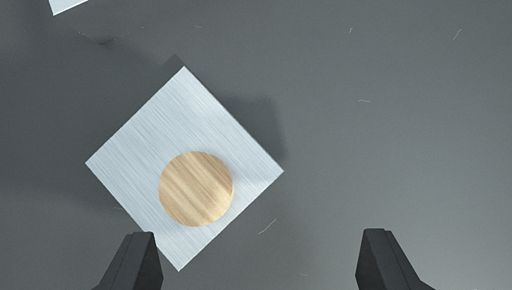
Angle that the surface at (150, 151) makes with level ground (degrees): 0
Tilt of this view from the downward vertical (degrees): 7
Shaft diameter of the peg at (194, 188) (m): 0.040
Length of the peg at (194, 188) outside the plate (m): 0.007
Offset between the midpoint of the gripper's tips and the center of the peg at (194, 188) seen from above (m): 0.044
